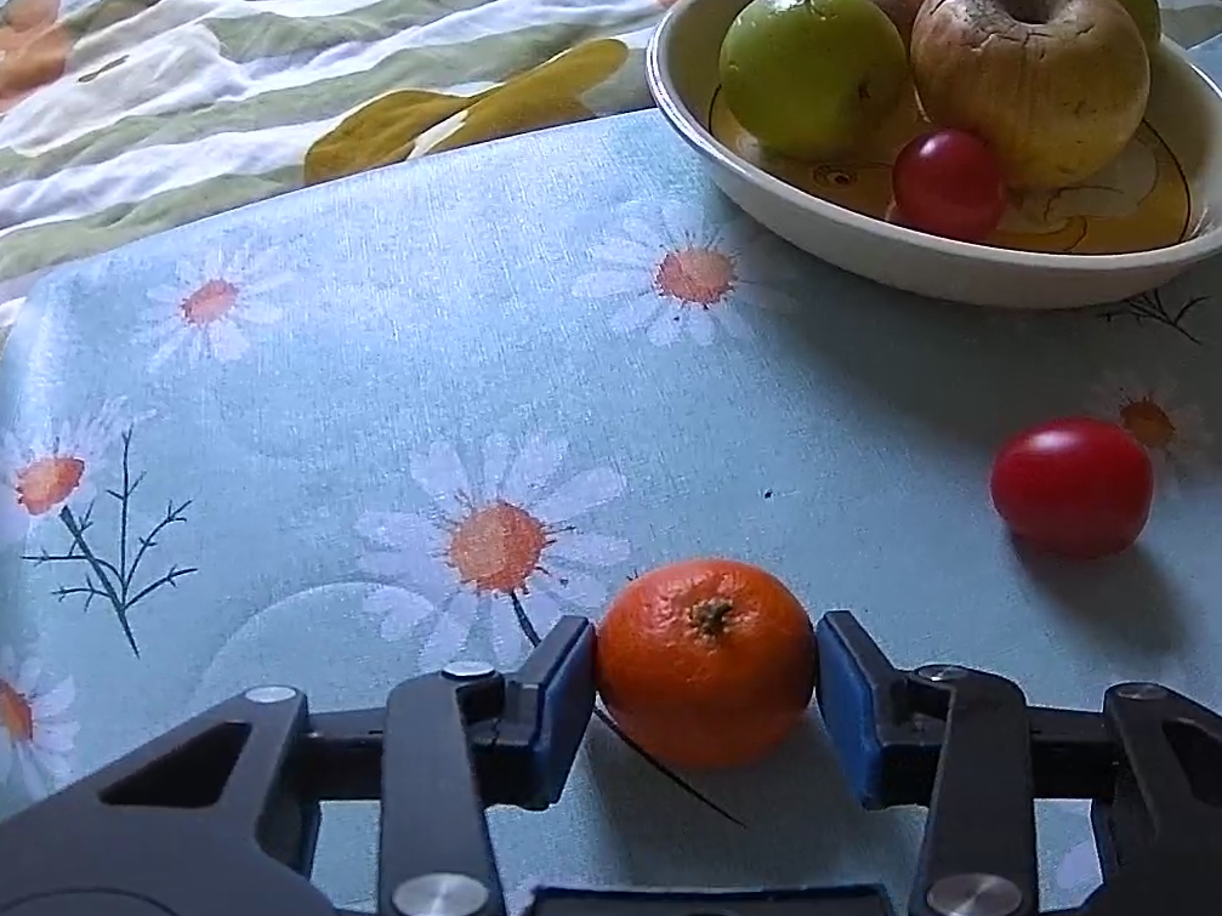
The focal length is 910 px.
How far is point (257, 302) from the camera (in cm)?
23.8
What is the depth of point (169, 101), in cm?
67.5
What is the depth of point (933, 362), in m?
0.224
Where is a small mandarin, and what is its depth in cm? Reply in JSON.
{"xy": [705, 660], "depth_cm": 13.6}
